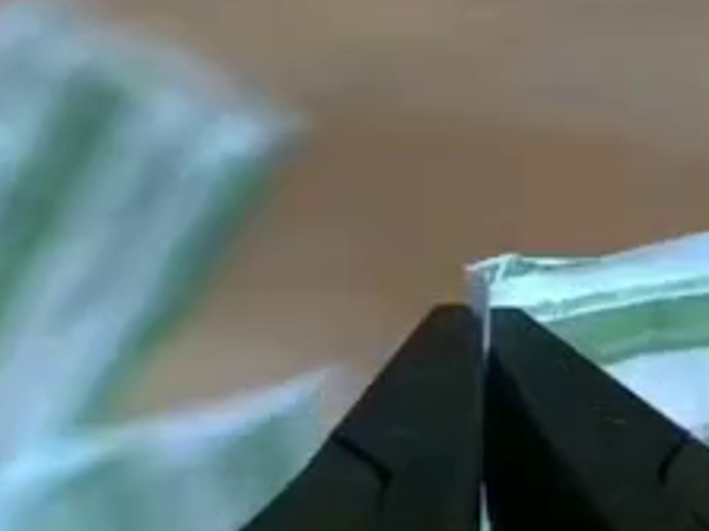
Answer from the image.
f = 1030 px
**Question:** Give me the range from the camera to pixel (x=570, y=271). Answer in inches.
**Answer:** 5.0

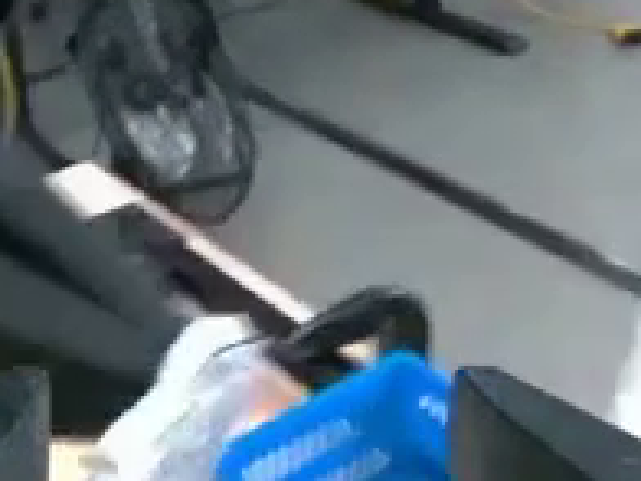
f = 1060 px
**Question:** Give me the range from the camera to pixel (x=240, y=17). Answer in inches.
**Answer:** 137.4

